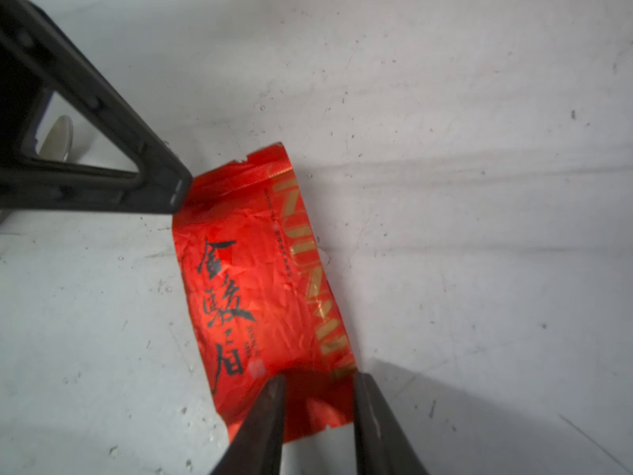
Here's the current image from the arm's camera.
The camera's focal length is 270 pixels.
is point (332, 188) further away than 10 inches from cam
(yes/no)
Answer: no
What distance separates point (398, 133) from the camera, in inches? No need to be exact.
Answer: 5
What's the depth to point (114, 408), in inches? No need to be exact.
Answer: 5
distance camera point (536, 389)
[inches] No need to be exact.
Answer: 3
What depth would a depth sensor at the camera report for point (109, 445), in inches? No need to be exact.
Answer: 4
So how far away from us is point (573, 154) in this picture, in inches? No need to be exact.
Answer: 4
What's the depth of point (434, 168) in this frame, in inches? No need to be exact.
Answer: 5
